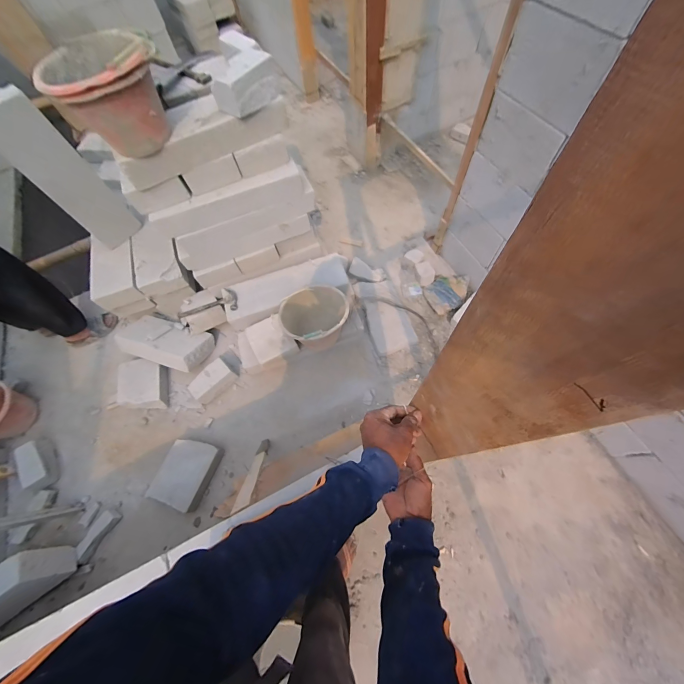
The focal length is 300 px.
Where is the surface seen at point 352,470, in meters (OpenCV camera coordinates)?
(0.014, 0.166, 0.381)

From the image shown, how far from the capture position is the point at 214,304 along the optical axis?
150.0 centimetres

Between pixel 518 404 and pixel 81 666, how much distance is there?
1.127 feet

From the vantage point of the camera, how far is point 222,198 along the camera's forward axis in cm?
117.3

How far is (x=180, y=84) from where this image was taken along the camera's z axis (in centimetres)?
115.5

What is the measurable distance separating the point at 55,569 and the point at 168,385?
0.787 metres

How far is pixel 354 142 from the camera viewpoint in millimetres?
2079

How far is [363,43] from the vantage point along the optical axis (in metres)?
1.517

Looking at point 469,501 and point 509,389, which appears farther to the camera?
point 469,501

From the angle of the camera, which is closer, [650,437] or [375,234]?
[650,437]

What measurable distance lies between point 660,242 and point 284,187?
1335mm

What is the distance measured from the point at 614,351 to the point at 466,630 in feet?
4.810

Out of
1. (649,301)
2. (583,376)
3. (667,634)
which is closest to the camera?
(649,301)

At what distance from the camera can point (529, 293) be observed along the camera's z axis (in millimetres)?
164

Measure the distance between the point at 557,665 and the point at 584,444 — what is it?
0.790 metres

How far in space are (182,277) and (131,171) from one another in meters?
0.548

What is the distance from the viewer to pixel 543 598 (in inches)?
42.99

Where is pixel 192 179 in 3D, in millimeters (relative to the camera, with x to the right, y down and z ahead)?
(-569, -621, 1127)

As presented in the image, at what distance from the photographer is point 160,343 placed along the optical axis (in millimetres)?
1451

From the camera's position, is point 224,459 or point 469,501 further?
point 224,459

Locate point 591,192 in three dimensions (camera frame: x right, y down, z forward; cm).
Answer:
(9.6, -5.7, 11.4)

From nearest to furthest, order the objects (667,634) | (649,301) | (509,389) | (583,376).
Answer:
(649,301), (583,376), (509,389), (667,634)

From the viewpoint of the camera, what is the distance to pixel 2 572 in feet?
3.457
